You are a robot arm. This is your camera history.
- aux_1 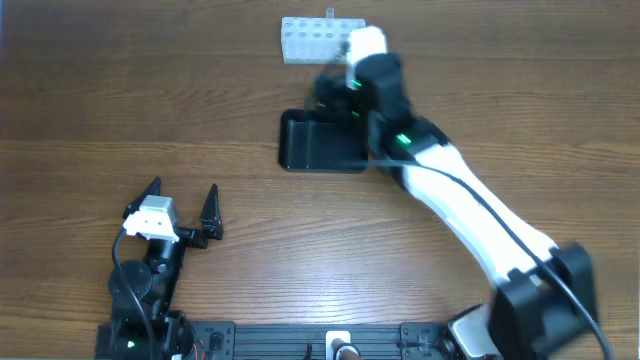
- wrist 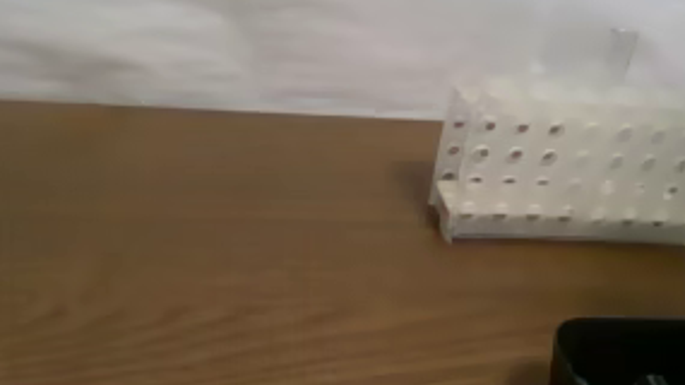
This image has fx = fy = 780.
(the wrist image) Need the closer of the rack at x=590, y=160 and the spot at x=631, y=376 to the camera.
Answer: The spot at x=631, y=376.
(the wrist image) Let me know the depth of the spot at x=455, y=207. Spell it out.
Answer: Fifty centimetres.
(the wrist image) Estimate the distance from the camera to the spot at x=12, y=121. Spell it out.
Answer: Fifty-seven centimetres.
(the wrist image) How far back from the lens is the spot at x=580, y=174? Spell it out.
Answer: Forty-nine centimetres.
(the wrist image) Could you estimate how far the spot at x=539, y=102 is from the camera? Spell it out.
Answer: Forty-eight centimetres.
